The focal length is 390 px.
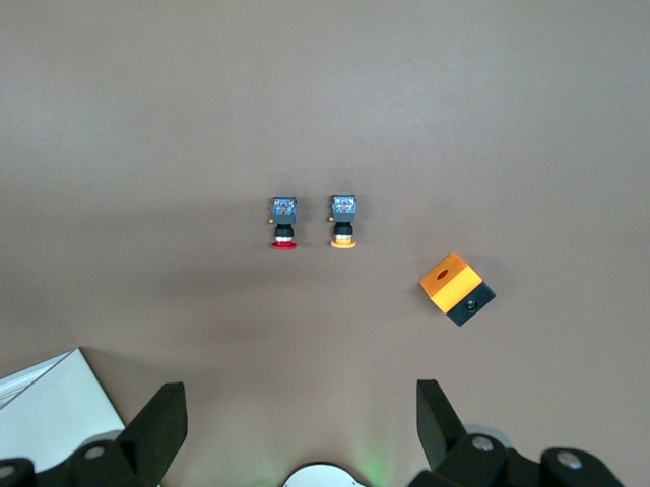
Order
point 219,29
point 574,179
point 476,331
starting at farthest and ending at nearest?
point 476,331 → point 574,179 → point 219,29

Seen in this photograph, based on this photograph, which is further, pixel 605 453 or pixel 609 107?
pixel 605 453

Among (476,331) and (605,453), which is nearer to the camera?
(476,331)

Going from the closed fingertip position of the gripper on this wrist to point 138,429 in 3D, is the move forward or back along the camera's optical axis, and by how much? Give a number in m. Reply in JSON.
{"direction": "back", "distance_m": 0.048}

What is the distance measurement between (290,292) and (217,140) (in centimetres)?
26.2

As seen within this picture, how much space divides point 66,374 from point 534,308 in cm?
76.1

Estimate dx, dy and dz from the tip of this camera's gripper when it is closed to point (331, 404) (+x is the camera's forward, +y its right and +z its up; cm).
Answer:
(53.1, 1.8, -22.3)

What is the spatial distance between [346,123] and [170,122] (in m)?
0.260

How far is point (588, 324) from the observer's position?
65.1cm

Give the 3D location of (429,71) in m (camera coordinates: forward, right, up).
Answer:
(0.555, 0.144, 0.247)

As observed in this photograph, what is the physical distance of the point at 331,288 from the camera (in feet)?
2.098

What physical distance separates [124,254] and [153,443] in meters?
0.574

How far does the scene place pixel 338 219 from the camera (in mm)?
583

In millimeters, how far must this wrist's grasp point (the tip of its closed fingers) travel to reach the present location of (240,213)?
476

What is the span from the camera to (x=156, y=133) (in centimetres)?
58.0

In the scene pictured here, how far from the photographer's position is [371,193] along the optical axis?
60.0cm

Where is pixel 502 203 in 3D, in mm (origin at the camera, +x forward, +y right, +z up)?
(603, 269, 64)

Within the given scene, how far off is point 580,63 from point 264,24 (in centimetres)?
44.8

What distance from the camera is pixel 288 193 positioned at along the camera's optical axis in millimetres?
602

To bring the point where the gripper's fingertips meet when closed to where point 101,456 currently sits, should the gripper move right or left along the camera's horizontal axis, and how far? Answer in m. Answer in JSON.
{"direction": "left", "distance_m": 0.049}

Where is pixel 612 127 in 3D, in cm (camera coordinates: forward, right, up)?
(57.2, 42.0, 17.3)

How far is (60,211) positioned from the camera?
609 millimetres

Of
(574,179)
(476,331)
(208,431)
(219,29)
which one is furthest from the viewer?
(208,431)

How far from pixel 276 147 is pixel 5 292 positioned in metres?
0.510

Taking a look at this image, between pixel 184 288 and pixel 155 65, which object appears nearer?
pixel 155 65

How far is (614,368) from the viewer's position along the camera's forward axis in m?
0.672

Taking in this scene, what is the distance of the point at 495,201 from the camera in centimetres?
60.2
